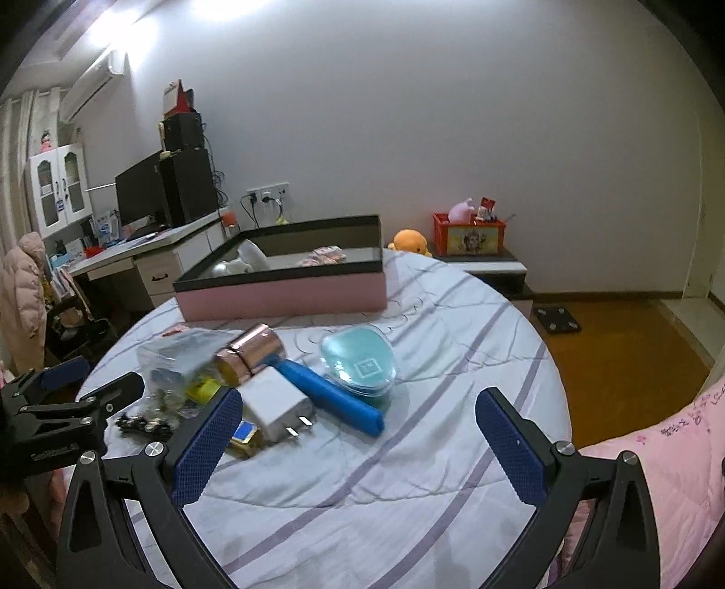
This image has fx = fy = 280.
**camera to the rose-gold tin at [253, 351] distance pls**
Close to 8.4 inches.

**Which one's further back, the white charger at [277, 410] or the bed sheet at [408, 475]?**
The white charger sits farther back.

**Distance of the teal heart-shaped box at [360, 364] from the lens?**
It's about 7.7 inches away.

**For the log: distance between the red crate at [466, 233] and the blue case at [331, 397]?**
Estimated: 45.9 inches.

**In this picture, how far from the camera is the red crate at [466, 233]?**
Close to 45.3 inches.

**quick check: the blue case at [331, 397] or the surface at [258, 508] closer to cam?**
The surface at [258, 508], by the look of it.

